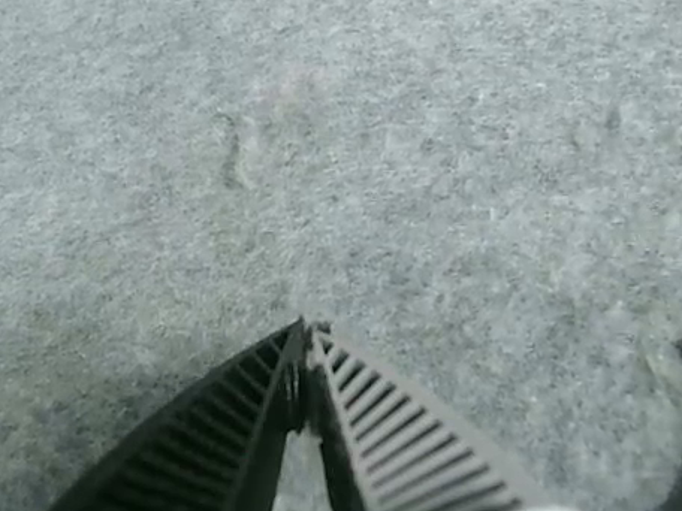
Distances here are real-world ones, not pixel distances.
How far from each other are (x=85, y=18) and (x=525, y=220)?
260 mm

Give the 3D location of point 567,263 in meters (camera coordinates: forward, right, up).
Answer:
(0.216, 0.073, -0.003)

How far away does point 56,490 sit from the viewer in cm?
20.0

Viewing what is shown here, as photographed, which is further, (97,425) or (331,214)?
(331,214)

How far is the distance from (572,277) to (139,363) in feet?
0.463

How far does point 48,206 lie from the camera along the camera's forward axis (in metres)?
0.273

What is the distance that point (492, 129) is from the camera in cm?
25.8

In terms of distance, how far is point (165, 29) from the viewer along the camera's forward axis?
336 millimetres

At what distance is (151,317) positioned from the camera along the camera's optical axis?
231 millimetres

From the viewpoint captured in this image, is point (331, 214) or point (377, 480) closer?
point (377, 480)

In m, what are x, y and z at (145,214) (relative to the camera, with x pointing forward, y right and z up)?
(0.261, -0.075, 0.016)

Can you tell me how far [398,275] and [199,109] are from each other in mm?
128

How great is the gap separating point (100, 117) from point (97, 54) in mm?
50

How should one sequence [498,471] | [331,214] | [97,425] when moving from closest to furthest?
[498,471] < [97,425] < [331,214]

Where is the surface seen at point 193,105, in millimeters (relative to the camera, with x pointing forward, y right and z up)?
(297, -65, 66)

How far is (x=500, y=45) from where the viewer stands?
11.33 inches

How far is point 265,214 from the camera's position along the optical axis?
0.250 meters

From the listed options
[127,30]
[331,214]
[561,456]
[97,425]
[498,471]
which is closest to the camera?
[498,471]

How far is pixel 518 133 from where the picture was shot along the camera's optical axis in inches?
10.01

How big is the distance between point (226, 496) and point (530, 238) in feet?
0.527

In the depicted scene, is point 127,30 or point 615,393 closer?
point 615,393

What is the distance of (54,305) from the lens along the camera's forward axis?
0.792ft

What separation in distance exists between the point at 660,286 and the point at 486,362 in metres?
0.059
